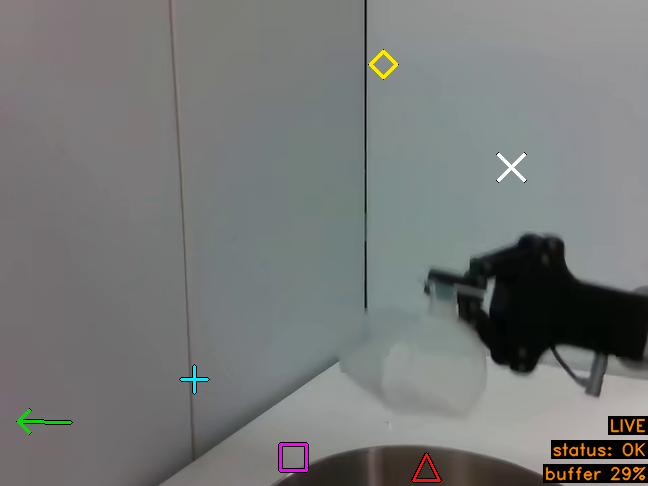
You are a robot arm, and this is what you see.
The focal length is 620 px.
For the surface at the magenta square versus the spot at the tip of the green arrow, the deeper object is the surface at the magenta square.
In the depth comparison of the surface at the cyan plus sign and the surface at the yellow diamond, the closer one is the surface at the cyan plus sign.
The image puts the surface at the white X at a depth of 81.5cm.
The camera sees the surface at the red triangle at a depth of 43.9cm.
